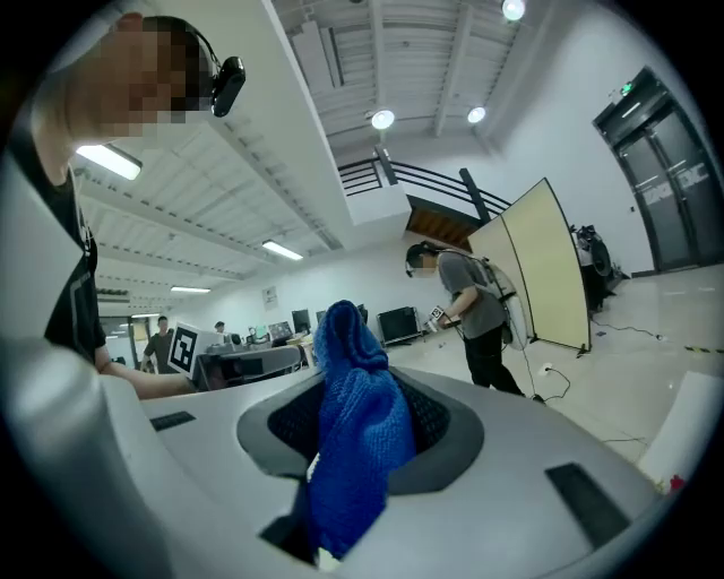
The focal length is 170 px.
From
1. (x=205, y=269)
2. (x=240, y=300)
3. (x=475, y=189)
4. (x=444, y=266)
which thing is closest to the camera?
(x=444, y=266)

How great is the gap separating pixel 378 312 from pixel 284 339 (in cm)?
231.9

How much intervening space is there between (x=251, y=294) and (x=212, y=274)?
1291 mm

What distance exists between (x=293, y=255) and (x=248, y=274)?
7.869ft

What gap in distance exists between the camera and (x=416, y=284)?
4.15 meters

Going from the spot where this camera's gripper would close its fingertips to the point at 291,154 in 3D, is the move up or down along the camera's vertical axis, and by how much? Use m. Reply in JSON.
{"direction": "up", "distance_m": 1.222}

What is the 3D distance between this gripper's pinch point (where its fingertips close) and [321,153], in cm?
180.6

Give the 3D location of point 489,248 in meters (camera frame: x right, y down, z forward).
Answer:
(2.055, -0.590, 2.353)

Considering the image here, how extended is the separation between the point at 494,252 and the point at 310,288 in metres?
4.12

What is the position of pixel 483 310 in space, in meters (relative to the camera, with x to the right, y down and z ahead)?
(0.794, 0.169, 0.970)

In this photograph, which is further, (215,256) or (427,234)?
(427,234)

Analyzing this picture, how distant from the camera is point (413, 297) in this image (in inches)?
162.02

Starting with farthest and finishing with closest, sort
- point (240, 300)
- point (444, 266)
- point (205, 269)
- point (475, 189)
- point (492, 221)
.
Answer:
point (240, 300) → point (205, 269) → point (475, 189) → point (492, 221) → point (444, 266)

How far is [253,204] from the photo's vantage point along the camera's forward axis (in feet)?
7.22

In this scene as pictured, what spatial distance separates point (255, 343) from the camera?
3.00 meters

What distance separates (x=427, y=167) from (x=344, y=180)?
2758 millimetres

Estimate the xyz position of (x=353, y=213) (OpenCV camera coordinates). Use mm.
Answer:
(-160, -1330, 3026)

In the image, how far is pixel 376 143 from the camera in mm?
4618

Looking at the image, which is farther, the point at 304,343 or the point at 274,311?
the point at 274,311

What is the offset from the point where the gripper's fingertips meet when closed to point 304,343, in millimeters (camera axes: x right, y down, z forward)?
(-852, 828, 2306)

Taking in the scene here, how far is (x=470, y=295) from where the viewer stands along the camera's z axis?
3.165 ft

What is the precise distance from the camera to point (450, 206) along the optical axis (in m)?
3.13

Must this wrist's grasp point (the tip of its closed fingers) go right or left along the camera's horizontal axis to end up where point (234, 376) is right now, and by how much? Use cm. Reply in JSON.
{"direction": "left", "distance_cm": 16.1}

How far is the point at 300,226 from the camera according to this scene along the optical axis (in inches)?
128.86

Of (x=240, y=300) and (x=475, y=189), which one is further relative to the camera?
(x=240, y=300)

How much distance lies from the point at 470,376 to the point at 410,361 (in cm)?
114.4

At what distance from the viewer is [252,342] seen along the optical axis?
3.06 meters
